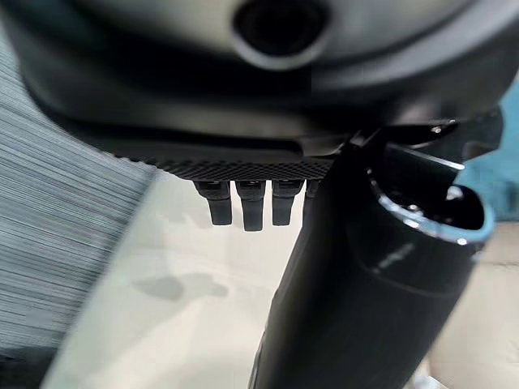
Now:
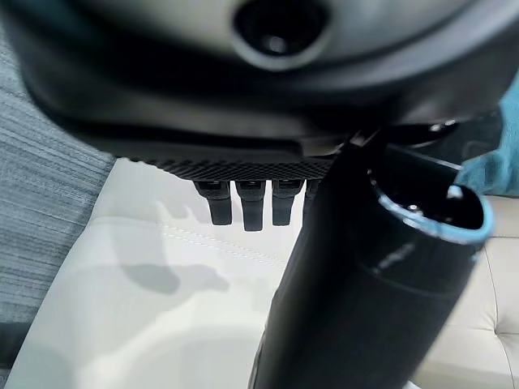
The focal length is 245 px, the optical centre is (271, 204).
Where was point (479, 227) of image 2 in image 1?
on the gripper
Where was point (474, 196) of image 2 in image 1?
on the gripper
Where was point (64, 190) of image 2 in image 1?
[97, 217]
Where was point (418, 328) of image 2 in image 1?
on the gripper
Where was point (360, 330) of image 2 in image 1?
on the gripper
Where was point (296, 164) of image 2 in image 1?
on the gripper
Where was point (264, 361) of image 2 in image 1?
on the gripper
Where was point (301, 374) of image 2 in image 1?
on the gripper
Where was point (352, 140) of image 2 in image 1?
on the gripper
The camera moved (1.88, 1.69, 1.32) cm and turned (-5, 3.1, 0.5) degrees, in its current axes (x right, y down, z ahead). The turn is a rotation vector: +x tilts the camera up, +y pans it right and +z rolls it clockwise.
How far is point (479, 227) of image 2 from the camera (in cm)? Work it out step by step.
Same point in image 1: it moves with the camera, so can't triangulate
Depth by eye ≈ 6.2 cm
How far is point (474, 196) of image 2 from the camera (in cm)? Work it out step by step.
Same point in image 1: it moves with the camera, so can't triangulate
Depth by eye ≈ 6.7 cm
